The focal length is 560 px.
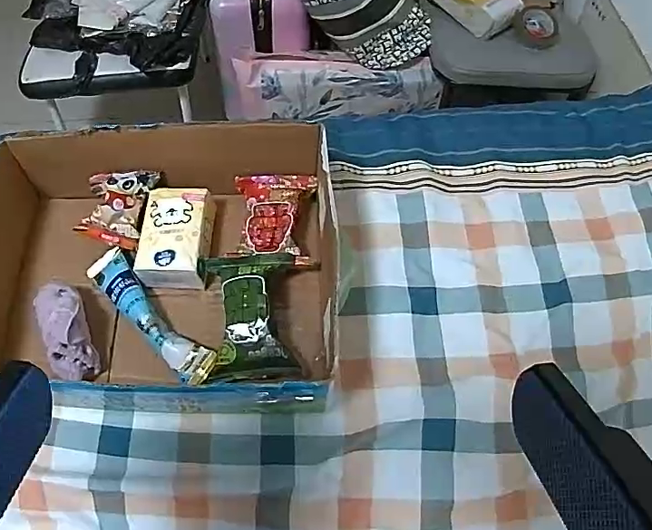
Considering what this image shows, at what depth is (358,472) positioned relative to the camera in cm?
46.4

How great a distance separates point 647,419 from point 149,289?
0.53m

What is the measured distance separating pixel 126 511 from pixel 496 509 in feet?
1.06

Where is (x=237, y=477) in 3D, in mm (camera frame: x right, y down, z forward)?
(-73, 185, 456)

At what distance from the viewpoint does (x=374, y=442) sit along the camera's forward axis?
476 millimetres

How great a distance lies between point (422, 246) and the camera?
1.886 feet

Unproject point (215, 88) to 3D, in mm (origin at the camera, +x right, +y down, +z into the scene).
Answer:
(-311, -499, 1507)

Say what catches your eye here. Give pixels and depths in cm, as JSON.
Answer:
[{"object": "small snack bag", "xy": [112, 203], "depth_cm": 52.4}, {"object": "green packet", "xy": [248, 317], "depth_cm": 48.1}, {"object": "blue tube", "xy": [142, 308], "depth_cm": 50.6}, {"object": "white tissue pack", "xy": [176, 236], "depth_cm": 52.3}, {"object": "purple cloth", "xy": [67, 330], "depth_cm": 45.9}, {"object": "checked tablecloth", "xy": [511, 317], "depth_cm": 54.1}]

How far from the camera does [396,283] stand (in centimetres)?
55.6

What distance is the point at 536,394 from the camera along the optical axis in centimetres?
10.3

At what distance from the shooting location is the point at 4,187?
0.51m

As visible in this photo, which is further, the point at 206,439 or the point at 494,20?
the point at 494,20

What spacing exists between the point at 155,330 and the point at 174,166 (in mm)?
172

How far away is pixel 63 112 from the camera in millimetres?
1600

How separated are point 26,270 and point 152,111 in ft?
3.92

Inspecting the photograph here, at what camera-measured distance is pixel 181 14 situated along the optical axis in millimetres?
1127

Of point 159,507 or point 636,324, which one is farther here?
point 636,324
